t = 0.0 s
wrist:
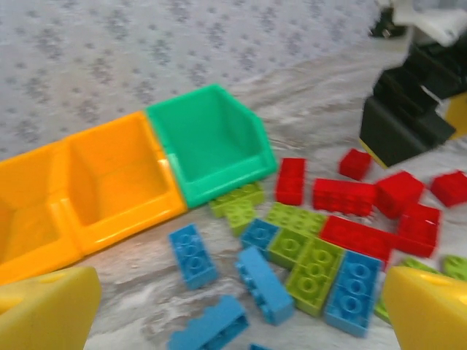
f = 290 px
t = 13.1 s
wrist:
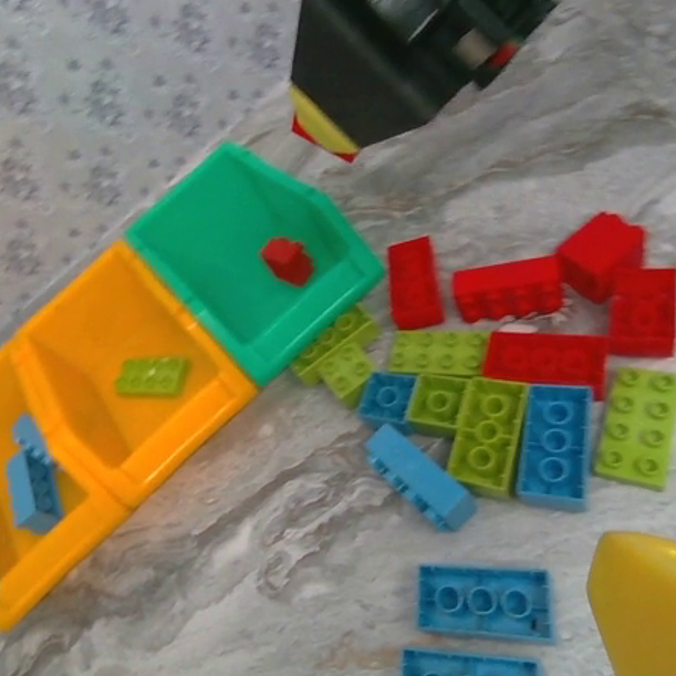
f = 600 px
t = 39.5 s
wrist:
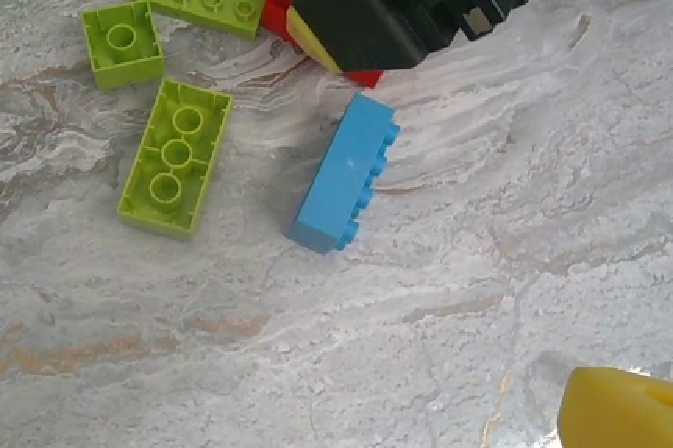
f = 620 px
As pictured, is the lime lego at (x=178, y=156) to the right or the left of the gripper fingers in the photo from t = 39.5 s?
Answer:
Left
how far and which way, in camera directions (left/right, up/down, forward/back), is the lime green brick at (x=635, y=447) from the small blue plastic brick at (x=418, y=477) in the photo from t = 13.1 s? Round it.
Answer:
11 centimeters to the right, 2 centimeters up, 2 centimeters back
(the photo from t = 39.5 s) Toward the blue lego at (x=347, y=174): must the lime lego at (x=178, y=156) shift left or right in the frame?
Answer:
Right
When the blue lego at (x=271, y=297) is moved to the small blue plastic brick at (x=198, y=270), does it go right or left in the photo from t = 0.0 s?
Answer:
Left
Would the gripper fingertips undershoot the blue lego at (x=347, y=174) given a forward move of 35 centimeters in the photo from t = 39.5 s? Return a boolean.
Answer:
False
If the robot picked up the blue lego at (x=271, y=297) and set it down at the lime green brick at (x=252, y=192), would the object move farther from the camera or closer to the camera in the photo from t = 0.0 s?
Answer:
Farther
